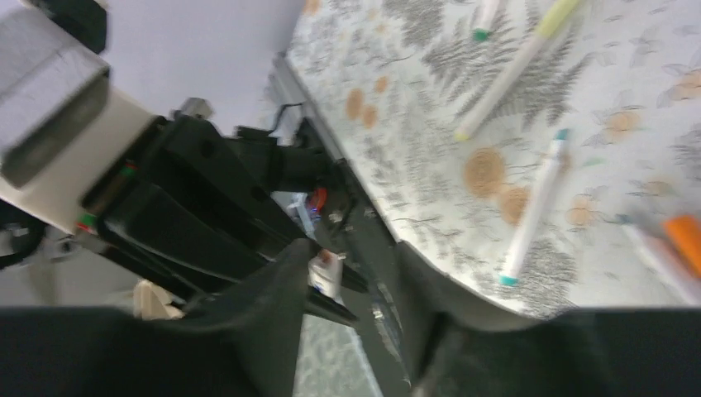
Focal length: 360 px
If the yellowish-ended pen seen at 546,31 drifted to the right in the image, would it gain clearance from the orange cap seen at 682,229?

no

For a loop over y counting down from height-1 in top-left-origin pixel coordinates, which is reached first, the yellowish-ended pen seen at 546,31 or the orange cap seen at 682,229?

the orange cap

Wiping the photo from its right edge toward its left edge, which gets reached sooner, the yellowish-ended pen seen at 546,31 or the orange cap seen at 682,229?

the orange cap

